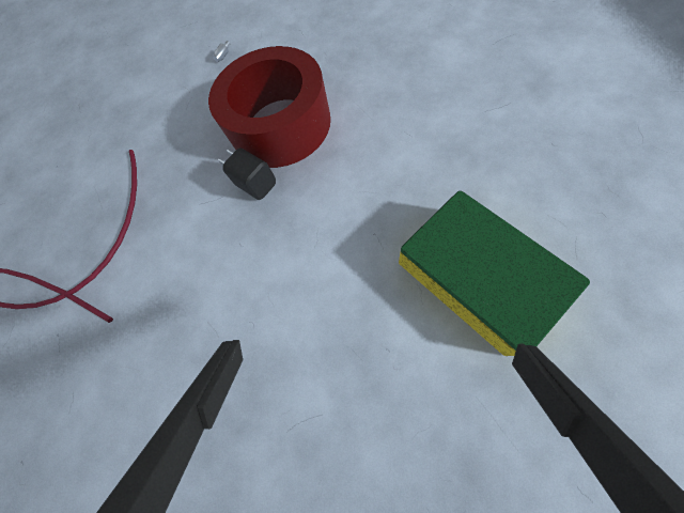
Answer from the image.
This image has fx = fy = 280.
How much farther than the sponge located at 491,274 is the plug located at 221,51 from the camera in inches?
6.5
How much farther from the camera is the spot at 9,253 than the spot at 336,275 in inches?
2.2
Which is closest to the camera between the spot at 347,253 and the spot at 301,463?
spot at 301,463
Along the viewing direction, how far away is the charger located at 249,173 in inches?
10.1
What depth does the camera see the spot at 487,293 at in inches?
7.7
Looking at this photo, what's the depth of the spot at 98,49 in inches?
16.4
Q: distance between the plug located at 221,51 and the charger located at 249,173 in inches?
8.9
